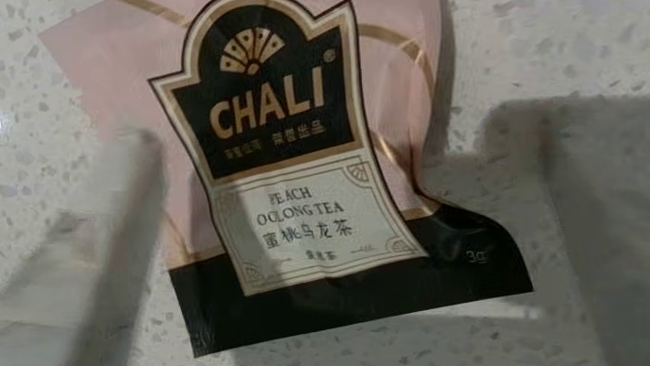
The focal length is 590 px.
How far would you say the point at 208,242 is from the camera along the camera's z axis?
14.3 centimetres

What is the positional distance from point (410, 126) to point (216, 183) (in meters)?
0.05

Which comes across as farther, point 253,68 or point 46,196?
point 46,196

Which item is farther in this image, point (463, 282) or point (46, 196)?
point (46, 196)

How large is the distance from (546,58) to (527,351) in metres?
0.07

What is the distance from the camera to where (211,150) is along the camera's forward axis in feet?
0.44

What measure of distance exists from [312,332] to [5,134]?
0.09 metres

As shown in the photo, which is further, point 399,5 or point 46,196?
point 46,196

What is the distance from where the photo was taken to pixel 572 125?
0.12 m

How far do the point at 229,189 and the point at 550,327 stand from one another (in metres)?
0.08

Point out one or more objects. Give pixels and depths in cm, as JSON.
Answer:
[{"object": "sachet", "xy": [284, 139], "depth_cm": 12.4}]

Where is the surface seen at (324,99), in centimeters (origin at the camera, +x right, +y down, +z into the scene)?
(-0.1, -1.6, 11.7)

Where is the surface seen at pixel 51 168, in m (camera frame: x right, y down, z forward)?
(-0.071, -0.004, 0.149)

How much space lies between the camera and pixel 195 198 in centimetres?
14.1

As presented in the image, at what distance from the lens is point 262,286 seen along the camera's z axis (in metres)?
0.14

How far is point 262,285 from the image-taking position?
0.14m

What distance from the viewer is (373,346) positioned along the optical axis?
0.14m

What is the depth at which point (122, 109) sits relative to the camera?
0.456 ft
